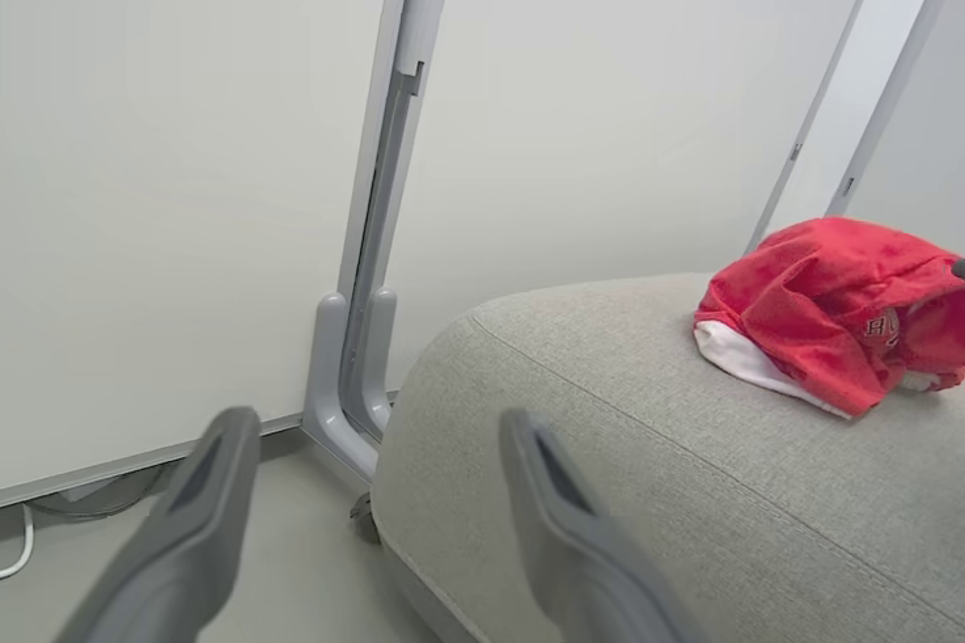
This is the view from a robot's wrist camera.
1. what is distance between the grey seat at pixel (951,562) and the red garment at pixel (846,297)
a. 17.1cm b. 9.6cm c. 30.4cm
a.
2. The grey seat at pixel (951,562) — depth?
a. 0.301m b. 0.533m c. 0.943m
a.
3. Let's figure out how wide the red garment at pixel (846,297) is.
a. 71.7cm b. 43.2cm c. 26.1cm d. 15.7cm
d.
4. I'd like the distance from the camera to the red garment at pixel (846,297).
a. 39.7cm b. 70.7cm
a.
